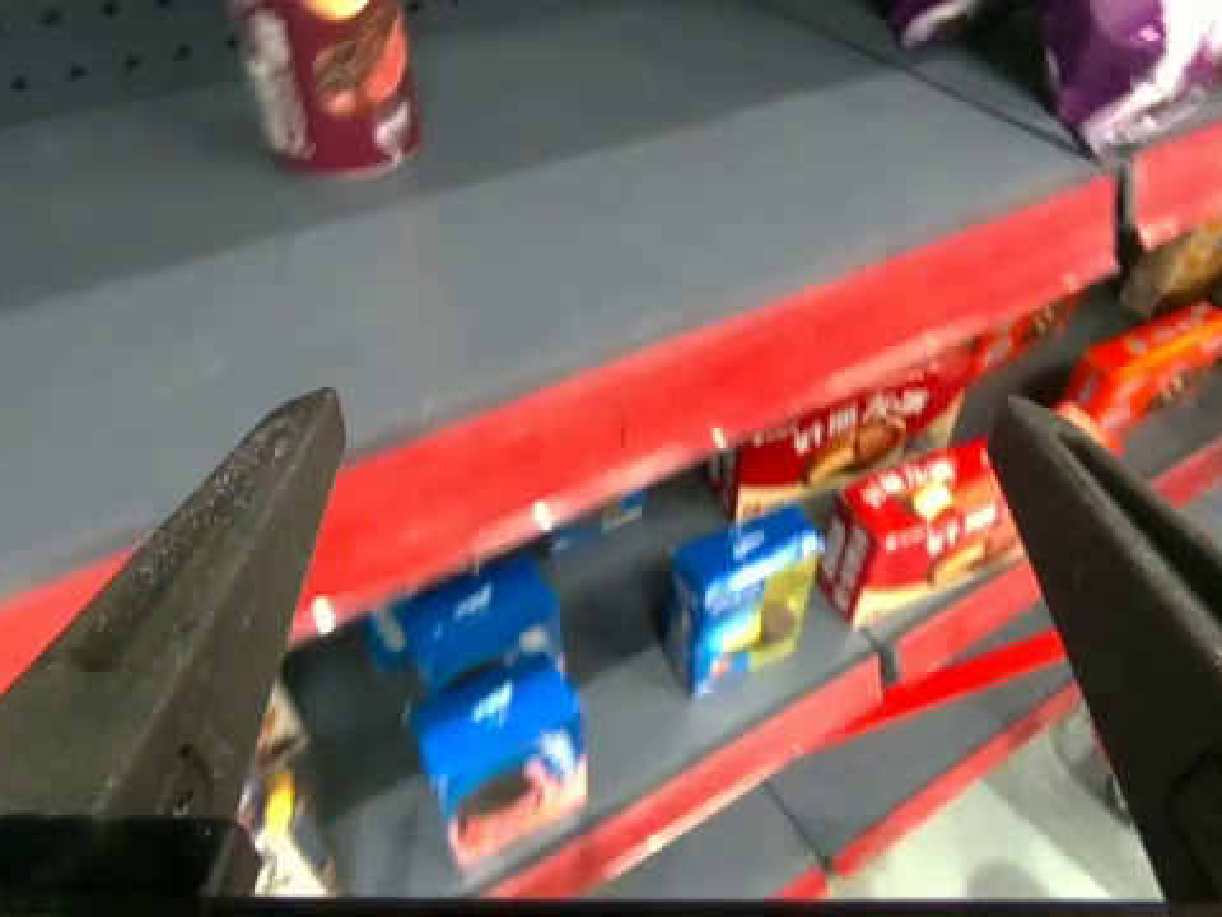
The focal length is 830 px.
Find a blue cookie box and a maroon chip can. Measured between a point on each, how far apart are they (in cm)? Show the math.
Blue cookie box: at (484, 620), depth: about 49.4 cm
Maroon chip can: at (327, 47), depth: about 29.4 cm
Gap across the image: about 24.2 cm
Depth gap = 49.4 - 29.4 = 20.0 cm
Distance = sqrt(gap across the image^2 + depth gap^2) = sqrt(24.2^2 + 20.0^2) = 31.4 cm
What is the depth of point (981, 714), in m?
0.975
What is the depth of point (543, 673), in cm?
46.7
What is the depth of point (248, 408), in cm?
24.0
